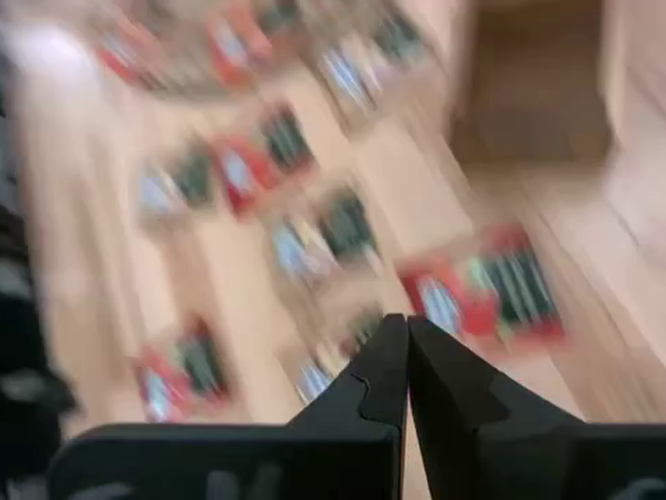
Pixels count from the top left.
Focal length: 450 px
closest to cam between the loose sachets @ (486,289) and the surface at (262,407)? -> loose sachets @ (486,289)
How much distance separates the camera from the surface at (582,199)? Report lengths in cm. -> 23.0
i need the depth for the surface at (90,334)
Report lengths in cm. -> 37.6
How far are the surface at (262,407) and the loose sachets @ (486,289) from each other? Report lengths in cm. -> 16.0
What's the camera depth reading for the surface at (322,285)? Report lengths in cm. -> 28.8
